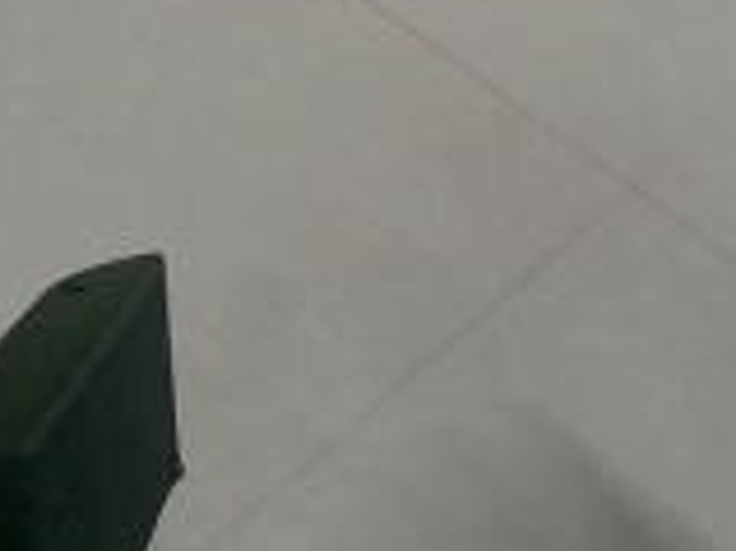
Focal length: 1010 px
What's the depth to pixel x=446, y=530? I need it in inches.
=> 5.1 in or so.
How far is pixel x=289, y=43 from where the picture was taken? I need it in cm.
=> 17.9 cm or so.
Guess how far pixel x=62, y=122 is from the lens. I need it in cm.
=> 16.9 cm or so.
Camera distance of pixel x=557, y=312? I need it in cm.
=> About 14.6 cm.
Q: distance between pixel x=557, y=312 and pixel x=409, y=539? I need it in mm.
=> Looks like 40 mm.
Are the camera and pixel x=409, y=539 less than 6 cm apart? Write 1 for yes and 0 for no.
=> 0
